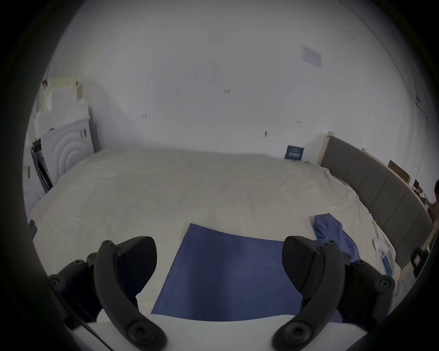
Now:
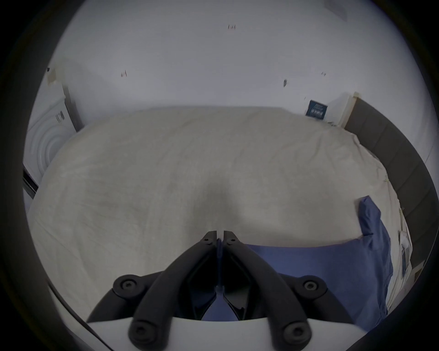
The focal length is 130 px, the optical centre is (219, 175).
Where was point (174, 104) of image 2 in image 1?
[180, 147]
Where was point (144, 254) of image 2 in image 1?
[160, 234]
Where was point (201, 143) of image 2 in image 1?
[199, 179]
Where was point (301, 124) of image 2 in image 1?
[277, 165]
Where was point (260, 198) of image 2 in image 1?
[231, 211]
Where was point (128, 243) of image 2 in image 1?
[150, 228]
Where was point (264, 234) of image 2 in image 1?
[231, 229]
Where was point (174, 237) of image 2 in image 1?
[180, 226]
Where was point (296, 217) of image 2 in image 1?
[254, 223]
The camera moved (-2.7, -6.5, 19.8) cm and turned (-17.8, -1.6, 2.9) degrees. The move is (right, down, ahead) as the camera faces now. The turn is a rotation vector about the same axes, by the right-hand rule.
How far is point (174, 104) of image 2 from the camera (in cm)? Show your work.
Same point in image 1: (180, 147)
Lens distortion: too large to triangulate
Estimated depth ≈ 68.0 cm
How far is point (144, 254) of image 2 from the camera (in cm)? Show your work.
Same point in image 1: (160, 234)
Lens distortion: too large to triangulate
Estimated depth ≈ 17.0 cm
